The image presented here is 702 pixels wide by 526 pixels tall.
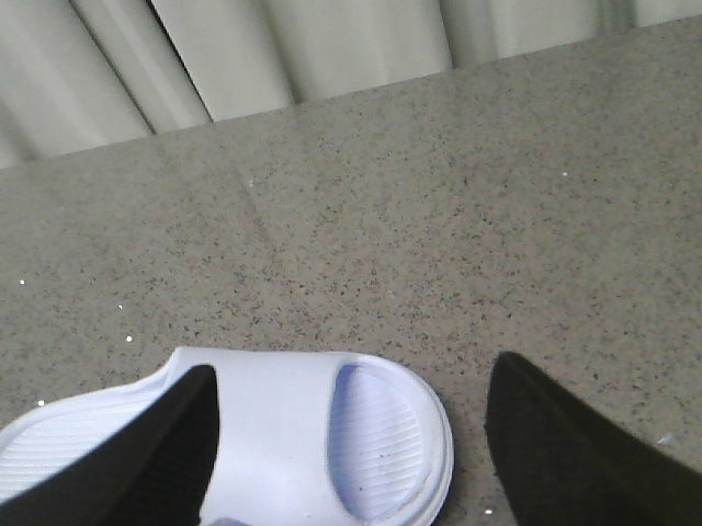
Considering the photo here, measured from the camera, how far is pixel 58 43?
560 millimetres

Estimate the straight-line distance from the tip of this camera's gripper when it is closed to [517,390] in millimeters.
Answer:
36

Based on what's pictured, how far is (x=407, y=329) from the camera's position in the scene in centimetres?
30.7

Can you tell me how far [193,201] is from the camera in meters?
0.48

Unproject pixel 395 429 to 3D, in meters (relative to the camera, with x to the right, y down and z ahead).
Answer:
(0.018, 0.079, 0.241)

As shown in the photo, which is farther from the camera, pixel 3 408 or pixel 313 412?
pixel 3 408

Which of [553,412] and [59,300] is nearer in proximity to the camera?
[553,412]

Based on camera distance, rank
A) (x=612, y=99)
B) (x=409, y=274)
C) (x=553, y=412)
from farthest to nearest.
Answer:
(x=612, y=99), (x=409, y=274), (x=553, y=412)

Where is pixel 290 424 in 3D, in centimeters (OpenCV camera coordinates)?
(-2.8, 7.4, 22.9)

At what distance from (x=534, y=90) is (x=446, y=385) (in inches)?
11.57

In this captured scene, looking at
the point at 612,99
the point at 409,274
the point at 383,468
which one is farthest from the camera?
the point at 612,99

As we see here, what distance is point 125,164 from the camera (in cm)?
57.9

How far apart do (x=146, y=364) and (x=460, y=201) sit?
0.24 metres

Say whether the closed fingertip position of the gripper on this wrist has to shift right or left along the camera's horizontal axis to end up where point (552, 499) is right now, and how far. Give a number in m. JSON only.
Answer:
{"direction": "right", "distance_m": 0.030}

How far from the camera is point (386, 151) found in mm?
452

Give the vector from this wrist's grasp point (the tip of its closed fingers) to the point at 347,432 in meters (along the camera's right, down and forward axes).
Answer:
(-0.004, 0.050, 0.127)

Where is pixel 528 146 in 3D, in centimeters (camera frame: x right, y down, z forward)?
(12.9, -7.9, 40.1)

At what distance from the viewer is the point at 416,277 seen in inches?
13.18

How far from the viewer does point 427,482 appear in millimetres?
213

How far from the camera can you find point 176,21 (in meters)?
0.53

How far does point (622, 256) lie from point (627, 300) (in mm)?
32

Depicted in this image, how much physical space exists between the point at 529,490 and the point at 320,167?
1.288 feet

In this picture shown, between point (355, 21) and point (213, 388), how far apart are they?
1.589ft

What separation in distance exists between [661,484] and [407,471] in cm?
16.8

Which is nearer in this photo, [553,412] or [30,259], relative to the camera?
[553,412]

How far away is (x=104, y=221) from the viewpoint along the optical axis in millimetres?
500

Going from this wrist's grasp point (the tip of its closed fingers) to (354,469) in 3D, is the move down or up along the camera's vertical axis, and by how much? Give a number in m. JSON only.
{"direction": "down", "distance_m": 0.061}
